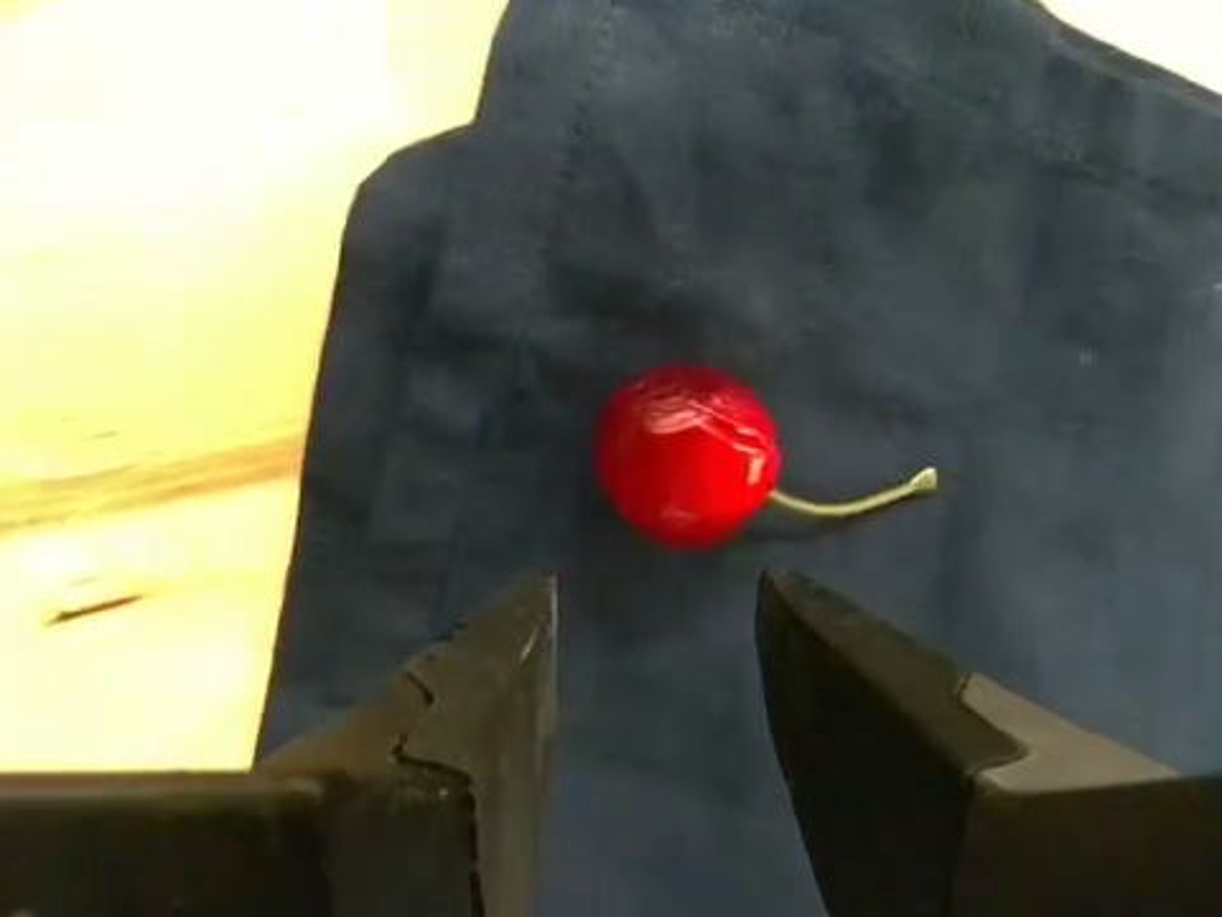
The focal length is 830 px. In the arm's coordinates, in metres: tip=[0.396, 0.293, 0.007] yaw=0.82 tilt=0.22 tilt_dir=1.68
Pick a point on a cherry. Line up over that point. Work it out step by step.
Cherry: pixel (686, 457)
Where the gripper would land: (662, 595)
Error right in the picture ~ 0.000 m
Error up in the picture ~ 0.022 m
Picture right, in the arm's axes = (cos(yaw), sin(yaw)) = (cos(0.82), sin(0.82)) = (0.682, 0.731)
Picture up, in the arm's axes = (-sin(yaw), cos(yaw)) = (-0.731, 0.682)
Move = error right * picture right + error up * picture up = 0.000 * (0.682, 0.731) + 0.022 * (-0.731, 0.682) = (-0.016, 0.015) m
Goal = tip + move = (0.396, 0.293) + (-0.016, 0.015) = (0.380, 0.308) m
Distance to move = sqrt((-0.016)**2 + 0.015**2) = 0.022 m
Lined up already (within 0.02 m)? 0.022 >= 0.02, so no
